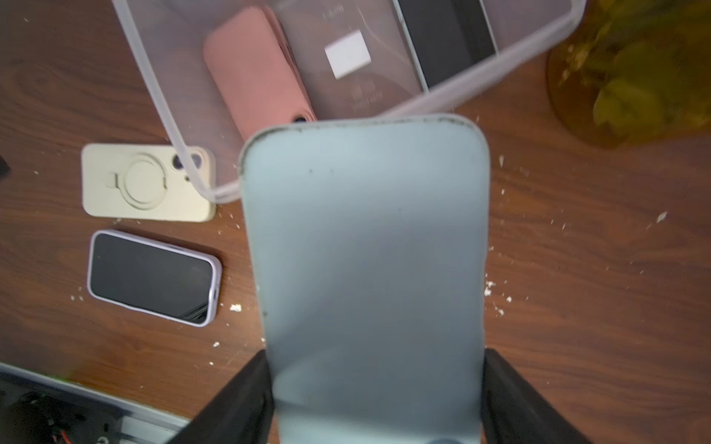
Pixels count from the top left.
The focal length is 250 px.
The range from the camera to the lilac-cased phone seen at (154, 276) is 28 cm.
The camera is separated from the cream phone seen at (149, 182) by 27 cm.
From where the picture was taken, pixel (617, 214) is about 25 cm away.
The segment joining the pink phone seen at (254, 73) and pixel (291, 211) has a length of 25 cm.
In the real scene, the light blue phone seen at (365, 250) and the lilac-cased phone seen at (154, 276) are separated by 31 cm, point to point.
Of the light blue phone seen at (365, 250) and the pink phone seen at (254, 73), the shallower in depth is the light blue phone.
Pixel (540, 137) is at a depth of 25 cm.
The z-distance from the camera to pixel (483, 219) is 7 cm.
